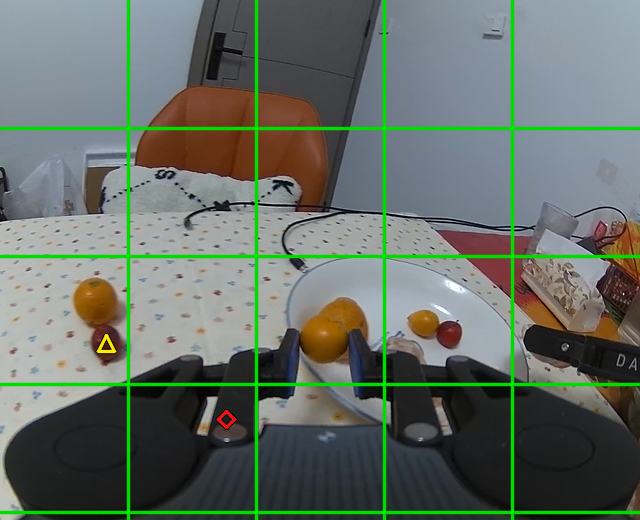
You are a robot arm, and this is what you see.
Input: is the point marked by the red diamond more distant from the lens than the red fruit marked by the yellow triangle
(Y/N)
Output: N.
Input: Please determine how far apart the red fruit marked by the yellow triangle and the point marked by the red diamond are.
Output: 17.6cm.
